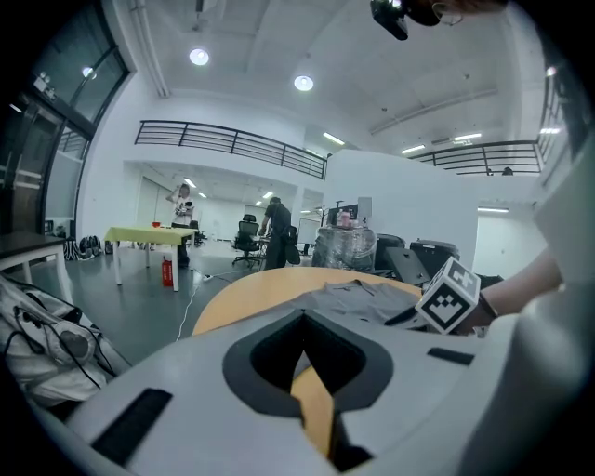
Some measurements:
What is the true 3D distance from pixel (x=389, y=291) to pixel (x=324, y=119)?
~624cm
Say how far pixel (x=416, y=175) is from pixel (x=289, y=109).
~459cm
How far is pixel (x=284, y=270) from me, looking through this camera?
~73cm
Estimate the distance between the camera and pixel (x=389, y=291).
~52cm
Distance from camera: which is greater, pixel (x=324, y=119) or pixel (x=375, y=203)?
pixel (x=324, y=119)
So is pixel (x=269, y=125) further from the camera than 200cm, would you say? Return a boolean.
true
How much further away from here is pixel (x=289, y=109) than pixel (x=416, y=175)?
~188cm
